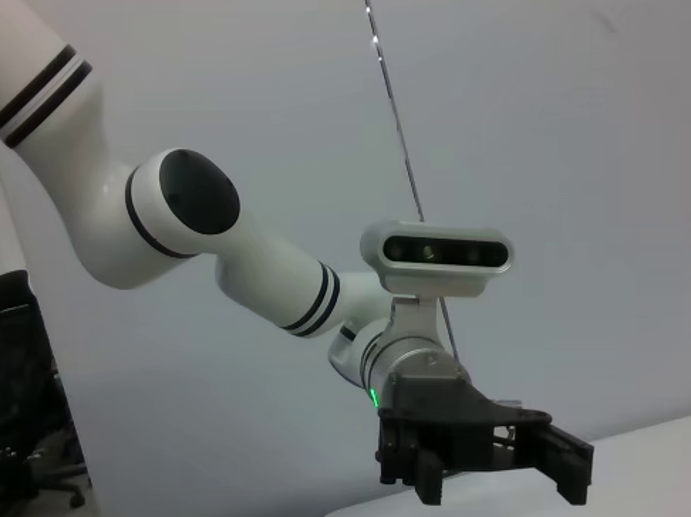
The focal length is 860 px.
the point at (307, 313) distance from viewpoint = 61.1 centimeters
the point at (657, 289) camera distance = 91.8 centimeters
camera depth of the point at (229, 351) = 89.3 centimeters
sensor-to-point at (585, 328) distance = 91.5 centimeters
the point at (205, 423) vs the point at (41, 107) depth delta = 40.8 centimeters
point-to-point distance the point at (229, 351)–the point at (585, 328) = 37.8 centimeters
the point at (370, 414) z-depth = 90.4 centimeters
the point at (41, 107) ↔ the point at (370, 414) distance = 52.2 centimeters
